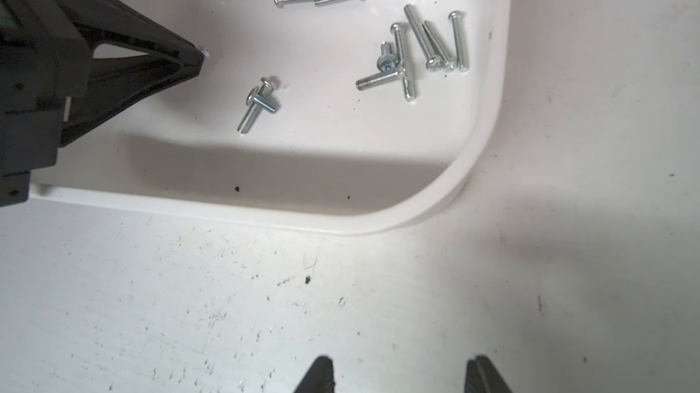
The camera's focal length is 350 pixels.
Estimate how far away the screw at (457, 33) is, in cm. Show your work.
Physical size ≈ 3.5 cm
Edge pixels: (455, 10), (462, 72)
Size in the image = √((462 − 455)² + (72 − 10)²) = 62 px
Distance = focal length × physical size ÷ size in the image = 350 × 3.5 ÷ 62 = 19.8 cm
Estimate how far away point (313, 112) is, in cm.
20.0
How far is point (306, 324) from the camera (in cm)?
17.0
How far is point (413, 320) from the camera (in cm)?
15.9
